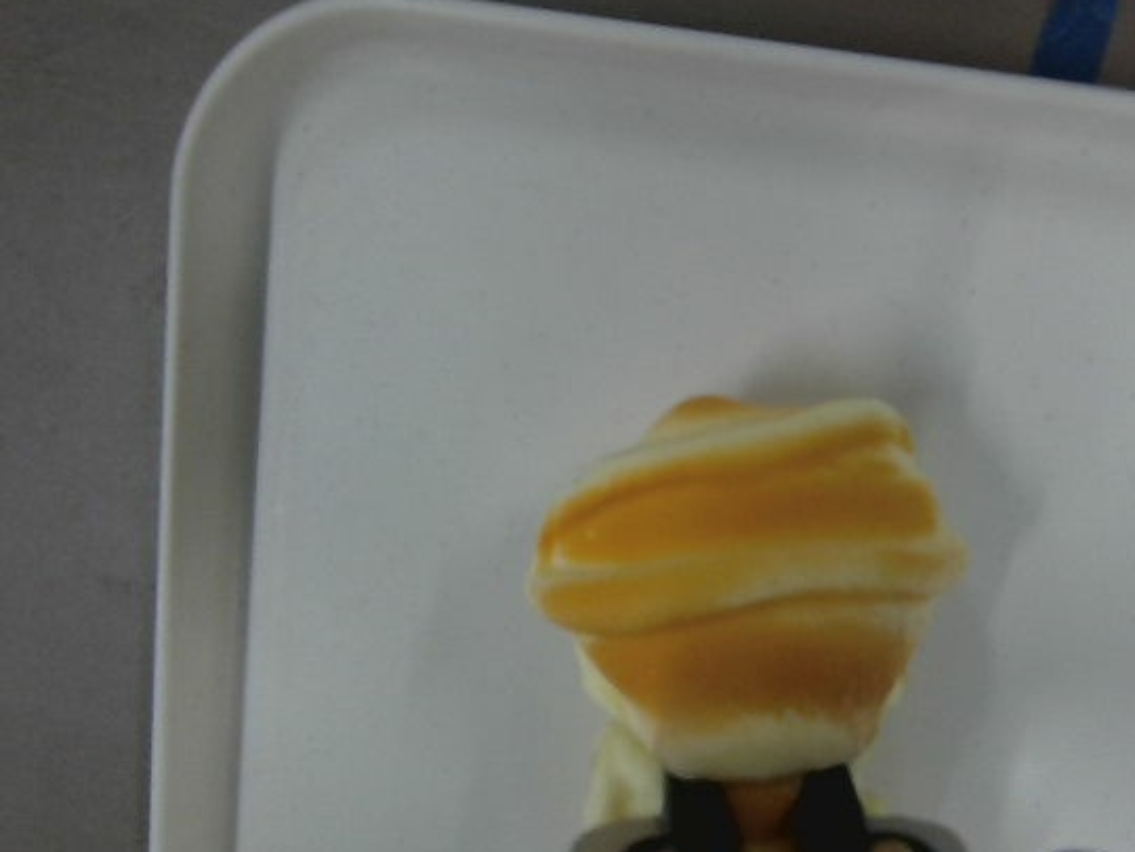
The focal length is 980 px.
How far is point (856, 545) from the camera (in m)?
0.127
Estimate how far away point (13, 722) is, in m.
0.189
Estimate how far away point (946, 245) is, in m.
0.150
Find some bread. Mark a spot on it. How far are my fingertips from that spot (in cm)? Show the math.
Where the fingertips would meet: at (748, 777), depth ≈ 16.0 cm
Bread: at (745, 583), depth ≈ 12.5 cm
Ahead = object depth − fingertip depth = 12.5 − 16.0 = -3.5 cm
Right of the fingertips ≈ -0.3 cm
Down from the fingertips ≈ -3.7 cm
Total distance = √(ahead² + right² + down²) = √((-3.5)² + (-0.3)² + (-3.7)²) = 5.1 cm
